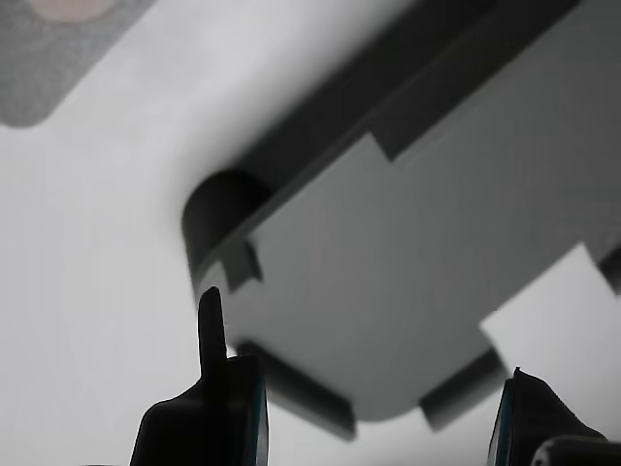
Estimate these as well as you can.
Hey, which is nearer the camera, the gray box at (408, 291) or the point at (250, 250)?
Closer: the point at (250, 250)
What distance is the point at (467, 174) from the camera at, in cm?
27.4 centimetres from the camera.
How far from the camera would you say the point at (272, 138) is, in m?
Maybe 0.294 metres.
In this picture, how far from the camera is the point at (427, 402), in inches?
Maybe 14.6 inches.
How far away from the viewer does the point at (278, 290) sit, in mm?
285 millimetres.
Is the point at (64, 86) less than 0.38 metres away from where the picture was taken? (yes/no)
Yes
